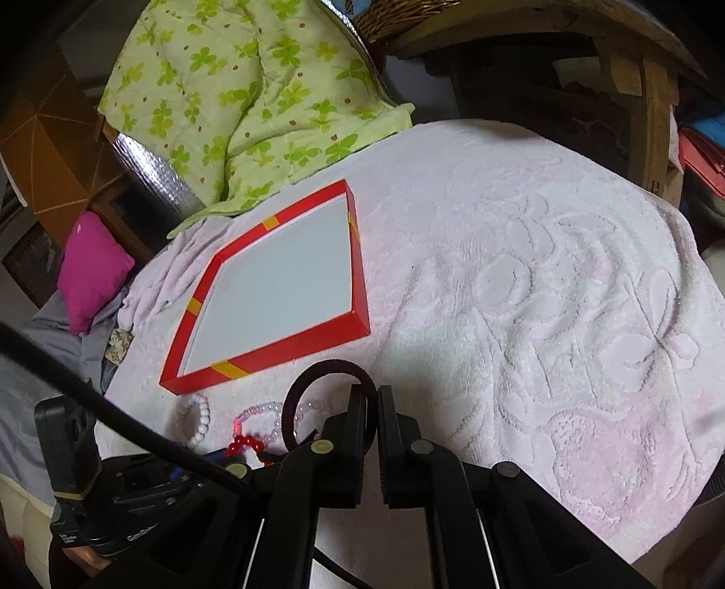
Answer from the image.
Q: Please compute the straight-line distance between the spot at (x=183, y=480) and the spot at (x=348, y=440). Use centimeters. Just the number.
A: 15.5
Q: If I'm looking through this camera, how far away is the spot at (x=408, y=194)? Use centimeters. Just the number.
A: 32.8
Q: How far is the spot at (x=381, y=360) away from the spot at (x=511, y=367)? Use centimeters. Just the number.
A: 9.0
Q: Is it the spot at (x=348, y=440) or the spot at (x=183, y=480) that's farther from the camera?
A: spot at (x=183, y=480)
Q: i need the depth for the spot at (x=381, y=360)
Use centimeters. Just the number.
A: 19.7
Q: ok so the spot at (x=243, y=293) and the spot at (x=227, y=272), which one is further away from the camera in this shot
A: spot at (x=227, y=272)
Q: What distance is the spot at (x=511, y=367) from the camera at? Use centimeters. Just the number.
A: 15.5
